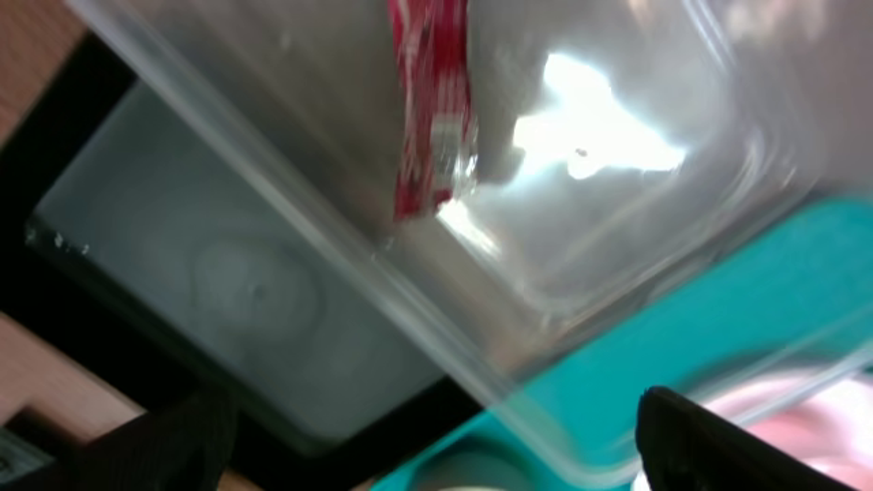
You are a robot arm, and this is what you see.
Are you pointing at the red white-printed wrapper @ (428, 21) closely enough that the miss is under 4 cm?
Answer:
no
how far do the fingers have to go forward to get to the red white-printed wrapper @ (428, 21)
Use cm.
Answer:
13.4 cm
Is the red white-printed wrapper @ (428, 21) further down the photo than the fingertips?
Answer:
no
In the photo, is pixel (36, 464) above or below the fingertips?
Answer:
below
